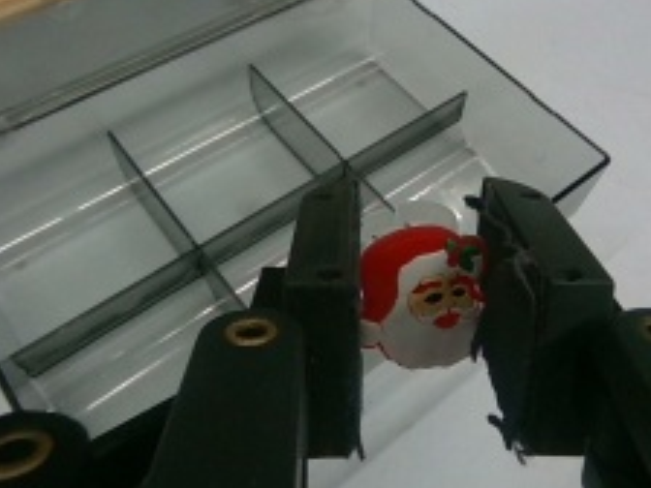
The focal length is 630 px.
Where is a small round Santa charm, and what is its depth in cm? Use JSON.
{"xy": [422, 262], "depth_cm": 8.5}
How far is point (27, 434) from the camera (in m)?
0.061
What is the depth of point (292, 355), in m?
0.067
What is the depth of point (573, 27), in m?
0.310
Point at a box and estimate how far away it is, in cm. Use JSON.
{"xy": [114, 120], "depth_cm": 22.1}
